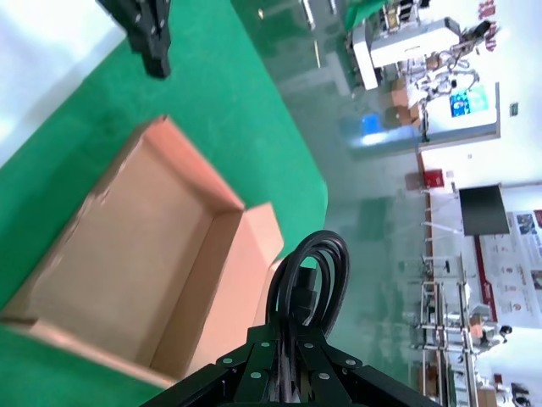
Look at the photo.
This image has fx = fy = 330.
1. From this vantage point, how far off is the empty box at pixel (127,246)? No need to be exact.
0.4 metres
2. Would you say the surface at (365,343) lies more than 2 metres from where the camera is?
yep
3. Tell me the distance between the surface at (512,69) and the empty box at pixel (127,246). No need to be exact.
6.9 metres
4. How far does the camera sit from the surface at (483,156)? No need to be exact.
6.2 metres
